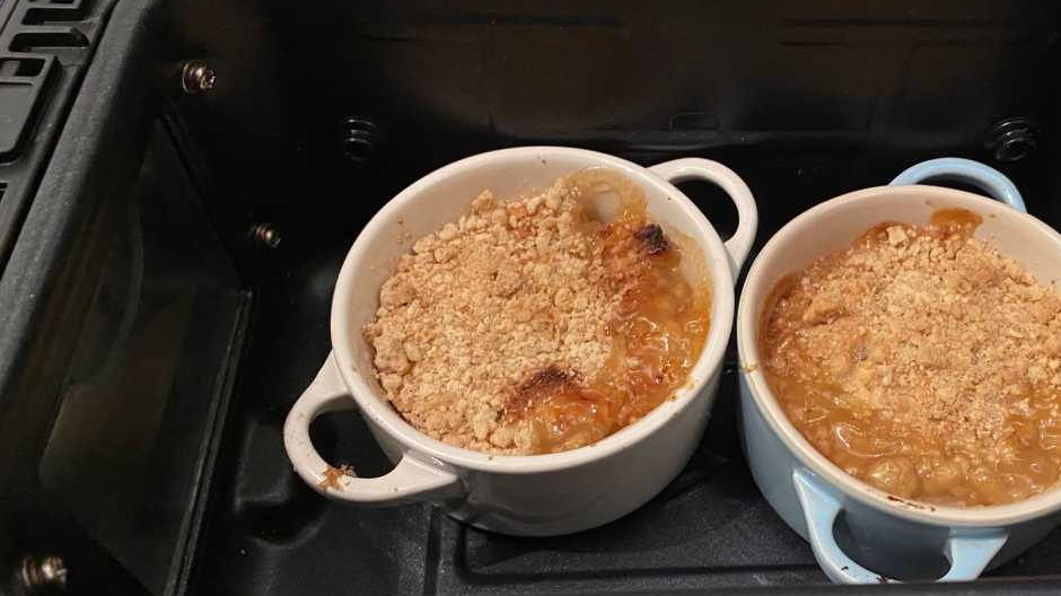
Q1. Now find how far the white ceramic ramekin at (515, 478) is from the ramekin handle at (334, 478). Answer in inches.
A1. 1.8 in

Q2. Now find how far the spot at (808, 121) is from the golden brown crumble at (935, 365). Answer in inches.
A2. 3.6 in

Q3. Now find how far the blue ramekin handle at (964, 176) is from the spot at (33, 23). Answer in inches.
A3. 10.3 in

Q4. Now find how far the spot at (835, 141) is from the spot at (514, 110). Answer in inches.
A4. 3.9 in

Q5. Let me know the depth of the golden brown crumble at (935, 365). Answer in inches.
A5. 16.4 in

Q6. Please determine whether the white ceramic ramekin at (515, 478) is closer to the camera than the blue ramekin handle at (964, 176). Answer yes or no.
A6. Yes

